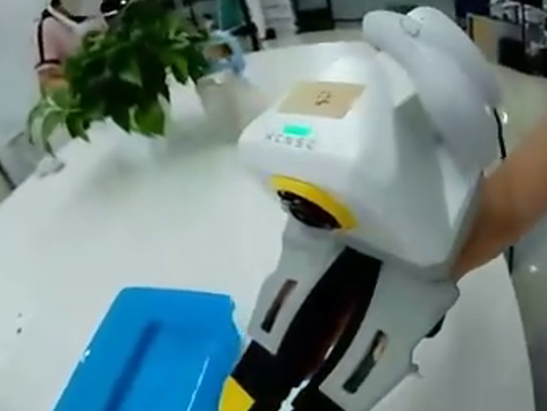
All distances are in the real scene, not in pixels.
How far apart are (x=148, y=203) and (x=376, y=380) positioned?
0.495m

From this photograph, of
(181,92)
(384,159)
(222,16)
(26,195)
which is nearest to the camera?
(384,159)

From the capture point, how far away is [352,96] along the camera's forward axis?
0.300ft

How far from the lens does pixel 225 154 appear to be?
619 millimetres

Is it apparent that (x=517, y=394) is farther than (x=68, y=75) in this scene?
No

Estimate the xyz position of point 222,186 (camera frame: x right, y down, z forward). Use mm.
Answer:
(-79, -31, 525)

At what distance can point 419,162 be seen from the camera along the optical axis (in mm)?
87

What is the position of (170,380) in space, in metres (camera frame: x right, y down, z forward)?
(-0.092, 0.155, 0.261)

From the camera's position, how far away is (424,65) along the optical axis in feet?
0.273

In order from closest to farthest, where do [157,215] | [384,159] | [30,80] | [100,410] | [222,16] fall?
[384,159] < [100,410] < [157,215] < [222,16] < [30,80]

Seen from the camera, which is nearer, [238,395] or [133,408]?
[238,395]

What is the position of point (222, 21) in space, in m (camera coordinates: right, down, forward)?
(-0.262, -1.070, 1.700)

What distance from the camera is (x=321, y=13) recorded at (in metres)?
5.007

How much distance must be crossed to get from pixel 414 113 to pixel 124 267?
41.5 centimetres

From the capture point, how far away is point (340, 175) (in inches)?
3.25

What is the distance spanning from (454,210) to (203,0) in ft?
18.671

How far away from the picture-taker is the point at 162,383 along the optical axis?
0.258 m

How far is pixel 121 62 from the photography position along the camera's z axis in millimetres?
497

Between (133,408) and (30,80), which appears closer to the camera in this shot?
(133,408)

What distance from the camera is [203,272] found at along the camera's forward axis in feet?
1.223

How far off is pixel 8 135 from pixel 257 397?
339.7 centimetres

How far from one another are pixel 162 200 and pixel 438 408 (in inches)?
18.96

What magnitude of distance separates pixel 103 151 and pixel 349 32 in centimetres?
532.7
